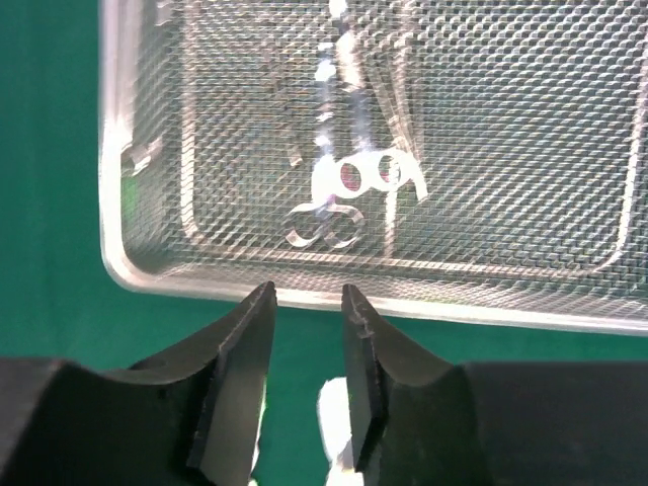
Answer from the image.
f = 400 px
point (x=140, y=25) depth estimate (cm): 24
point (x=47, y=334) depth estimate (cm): 32
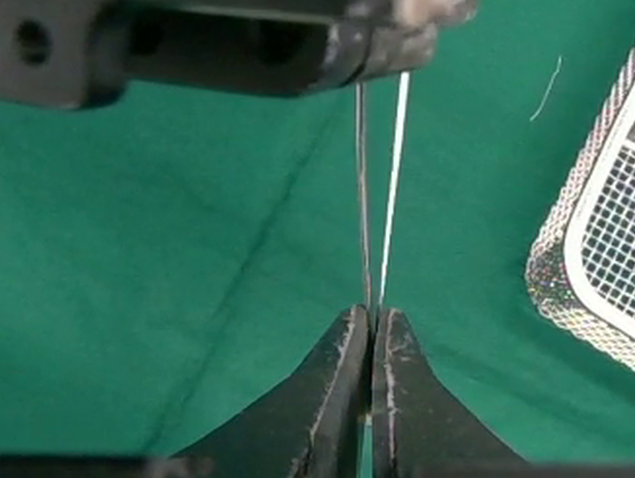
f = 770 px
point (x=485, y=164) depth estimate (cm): 34
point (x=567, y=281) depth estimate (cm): 27
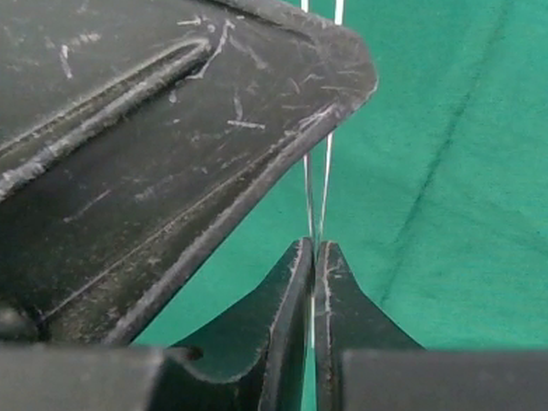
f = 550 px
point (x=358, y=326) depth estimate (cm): 9
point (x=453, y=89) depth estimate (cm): 29
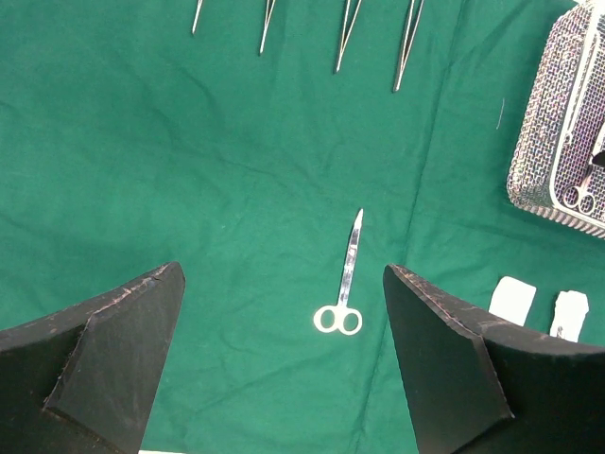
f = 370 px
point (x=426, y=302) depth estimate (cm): 10
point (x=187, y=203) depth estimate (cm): 36
